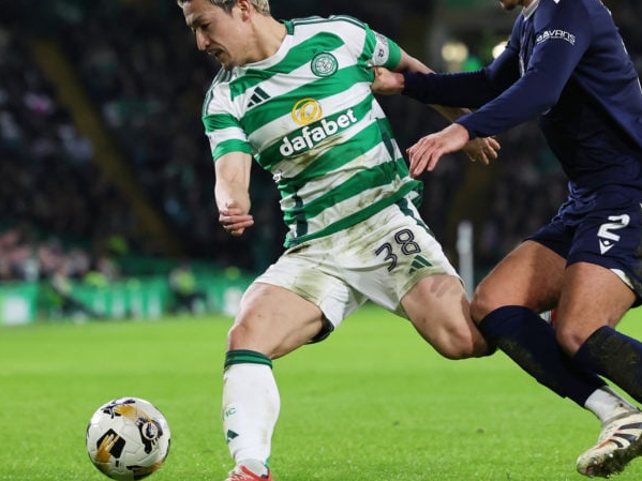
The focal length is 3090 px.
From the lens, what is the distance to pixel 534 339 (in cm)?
1129

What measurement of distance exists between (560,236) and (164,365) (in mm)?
15764

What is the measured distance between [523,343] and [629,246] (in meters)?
0.56

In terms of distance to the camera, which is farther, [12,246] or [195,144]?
[195,144]

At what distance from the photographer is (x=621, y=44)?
11.4m

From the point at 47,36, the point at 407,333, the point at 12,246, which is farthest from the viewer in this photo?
the point at 47,36

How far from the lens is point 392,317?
50.7 metres

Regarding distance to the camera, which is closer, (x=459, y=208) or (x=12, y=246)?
(x=12, y=246)

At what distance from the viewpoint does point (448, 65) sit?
218 feet

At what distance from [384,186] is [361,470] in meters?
1.51

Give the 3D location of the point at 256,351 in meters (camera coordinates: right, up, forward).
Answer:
(-0.24, -0.41, 11.46)

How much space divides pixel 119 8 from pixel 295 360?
3240 cm

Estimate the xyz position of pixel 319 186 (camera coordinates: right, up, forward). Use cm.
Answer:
(0, 21, 1202)

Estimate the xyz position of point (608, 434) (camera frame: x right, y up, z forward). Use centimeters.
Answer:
(100, -68, 1074)

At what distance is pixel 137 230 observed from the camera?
59.7 m

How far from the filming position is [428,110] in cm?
6258

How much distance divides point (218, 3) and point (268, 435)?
1624mm

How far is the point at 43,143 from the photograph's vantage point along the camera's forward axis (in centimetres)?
5966

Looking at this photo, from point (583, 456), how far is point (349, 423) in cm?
659

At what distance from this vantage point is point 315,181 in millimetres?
12039

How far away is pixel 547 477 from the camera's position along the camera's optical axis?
12.5m

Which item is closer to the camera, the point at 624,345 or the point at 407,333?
the point at 624,345

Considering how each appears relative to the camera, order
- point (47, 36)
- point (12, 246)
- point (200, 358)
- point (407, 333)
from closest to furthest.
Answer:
point (200, 358) → point (407, 333) → point (12, 246) → point (47, 36)
